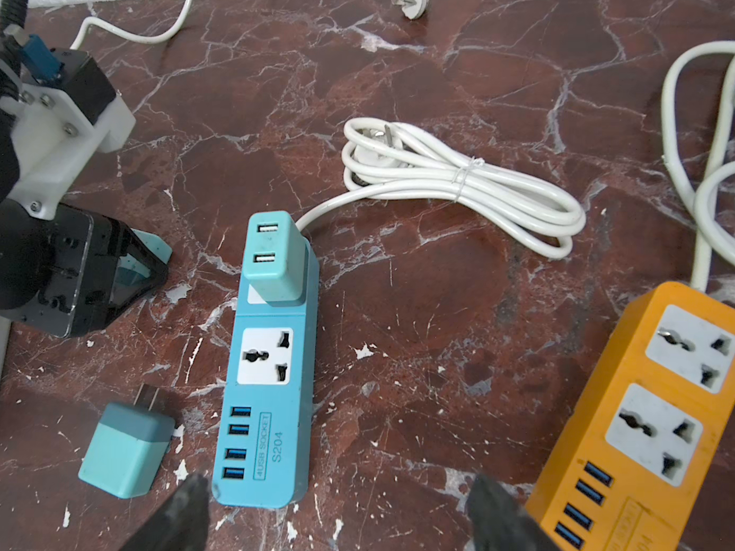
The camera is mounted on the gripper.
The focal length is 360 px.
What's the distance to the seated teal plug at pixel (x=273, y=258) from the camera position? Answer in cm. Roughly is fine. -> 20 cm
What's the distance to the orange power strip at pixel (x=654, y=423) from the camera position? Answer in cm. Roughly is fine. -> 18 cm
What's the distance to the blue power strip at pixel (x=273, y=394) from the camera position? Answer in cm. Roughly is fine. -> 22 cm
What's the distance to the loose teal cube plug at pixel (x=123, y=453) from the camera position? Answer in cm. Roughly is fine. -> 22 cm
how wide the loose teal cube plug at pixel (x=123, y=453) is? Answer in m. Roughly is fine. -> 0.05 m
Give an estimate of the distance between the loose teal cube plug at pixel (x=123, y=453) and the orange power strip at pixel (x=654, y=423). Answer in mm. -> 298 mm
